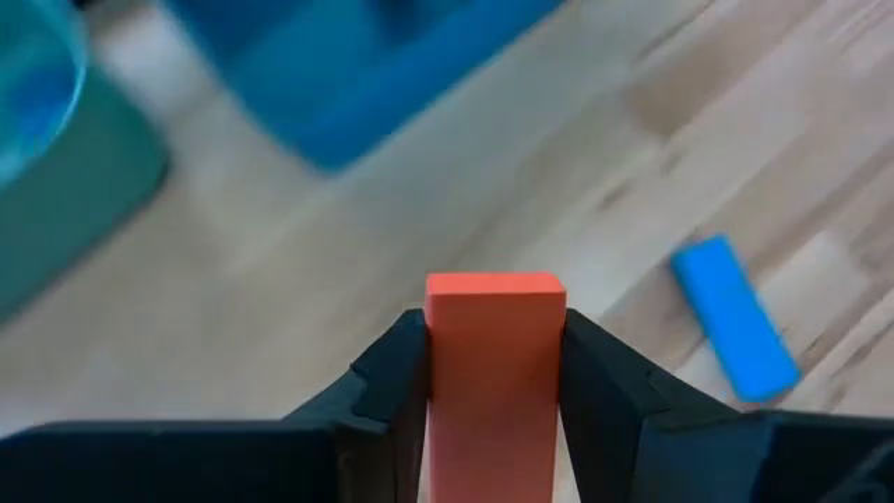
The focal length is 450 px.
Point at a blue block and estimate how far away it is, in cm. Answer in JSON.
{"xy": [759, 363], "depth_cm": 20.8}
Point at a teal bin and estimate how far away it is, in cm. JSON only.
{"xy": [81, 151], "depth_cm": 17.1}
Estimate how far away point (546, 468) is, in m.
0.101
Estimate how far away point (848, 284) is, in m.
0.230
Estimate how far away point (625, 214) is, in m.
0.237
